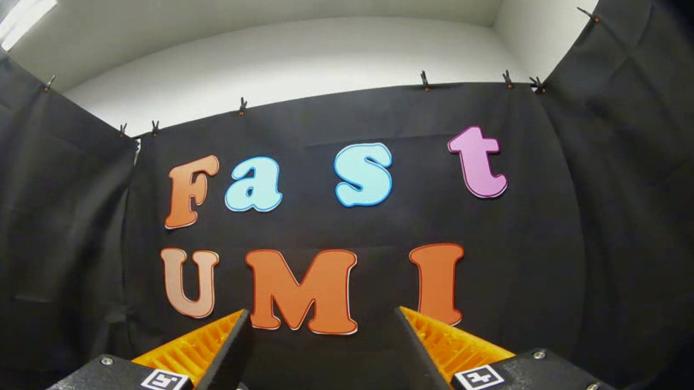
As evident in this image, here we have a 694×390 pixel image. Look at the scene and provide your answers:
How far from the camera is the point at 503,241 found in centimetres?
75.3

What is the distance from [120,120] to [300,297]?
6.369 feet

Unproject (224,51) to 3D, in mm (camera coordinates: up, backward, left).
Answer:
(1192, -1636, 855)

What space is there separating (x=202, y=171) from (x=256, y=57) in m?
1.082

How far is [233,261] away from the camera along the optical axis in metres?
0.883

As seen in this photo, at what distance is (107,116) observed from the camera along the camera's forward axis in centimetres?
154.2

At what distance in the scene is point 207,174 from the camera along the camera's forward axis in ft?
3.424

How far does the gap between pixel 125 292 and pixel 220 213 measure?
0.680 m

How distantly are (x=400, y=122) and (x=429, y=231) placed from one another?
446mm

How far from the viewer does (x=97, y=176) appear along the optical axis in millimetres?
909

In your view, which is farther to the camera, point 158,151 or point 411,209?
point 158,151

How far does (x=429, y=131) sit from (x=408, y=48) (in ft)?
3.510

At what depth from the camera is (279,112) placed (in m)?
1.085

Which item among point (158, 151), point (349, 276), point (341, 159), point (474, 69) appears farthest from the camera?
point (474, 69)

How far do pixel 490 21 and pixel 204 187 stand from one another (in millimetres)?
2526

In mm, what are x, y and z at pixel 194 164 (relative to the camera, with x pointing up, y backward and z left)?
(155, -1077, 653)

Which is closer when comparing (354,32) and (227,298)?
(227,298)

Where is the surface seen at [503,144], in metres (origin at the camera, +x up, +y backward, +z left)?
(0.198, -0.850, -0.540)

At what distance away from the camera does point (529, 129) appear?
842 mm

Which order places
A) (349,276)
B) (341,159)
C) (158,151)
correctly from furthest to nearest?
(158,151)
(341,159)
(349,276)

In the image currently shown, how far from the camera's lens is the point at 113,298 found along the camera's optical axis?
82.7 cm

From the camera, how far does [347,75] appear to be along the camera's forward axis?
1.490 m

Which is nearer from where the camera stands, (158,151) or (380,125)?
(380,125)
